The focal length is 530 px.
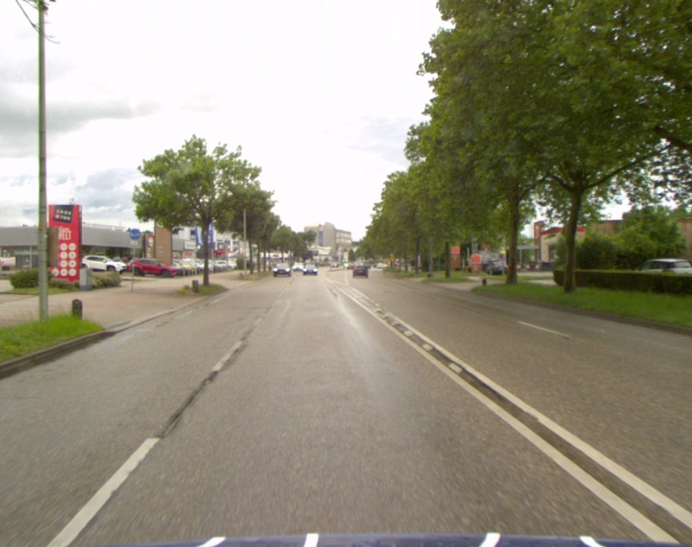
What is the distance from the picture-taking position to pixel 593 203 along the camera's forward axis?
3432 centimetres

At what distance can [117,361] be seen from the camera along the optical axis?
9.34 metres

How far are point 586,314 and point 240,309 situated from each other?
1173 cm

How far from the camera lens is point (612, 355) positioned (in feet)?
33.4

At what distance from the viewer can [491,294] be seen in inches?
1114

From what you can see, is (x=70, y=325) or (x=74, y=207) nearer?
(x=70, y=325)

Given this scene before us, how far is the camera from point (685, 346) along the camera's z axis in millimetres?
11908

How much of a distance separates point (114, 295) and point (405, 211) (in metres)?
26.4

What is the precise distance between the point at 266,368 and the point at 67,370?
11.2ft

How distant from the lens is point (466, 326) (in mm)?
14049

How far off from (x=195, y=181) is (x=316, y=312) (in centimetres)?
1100

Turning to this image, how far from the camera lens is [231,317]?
16665 mm

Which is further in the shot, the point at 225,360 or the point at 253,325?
the point at 253,325

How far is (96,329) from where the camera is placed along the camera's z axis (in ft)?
40.0

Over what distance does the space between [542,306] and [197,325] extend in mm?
13830

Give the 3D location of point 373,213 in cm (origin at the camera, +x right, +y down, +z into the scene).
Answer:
(315, -728, 6468)

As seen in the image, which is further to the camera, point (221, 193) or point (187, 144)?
point (187, 144)

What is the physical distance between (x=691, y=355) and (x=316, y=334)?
7.36 m

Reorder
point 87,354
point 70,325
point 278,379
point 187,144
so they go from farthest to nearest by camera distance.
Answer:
point 187,144 > point 70,325 > point 87,354 > point 278,379

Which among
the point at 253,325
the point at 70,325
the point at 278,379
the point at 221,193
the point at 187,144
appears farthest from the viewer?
the point at 187,144

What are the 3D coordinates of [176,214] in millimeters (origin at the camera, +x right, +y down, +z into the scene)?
(-8888, -3079, 27200)

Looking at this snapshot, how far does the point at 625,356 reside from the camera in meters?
10.2

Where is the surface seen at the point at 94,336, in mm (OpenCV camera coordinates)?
(-5664, 1411, 11680)
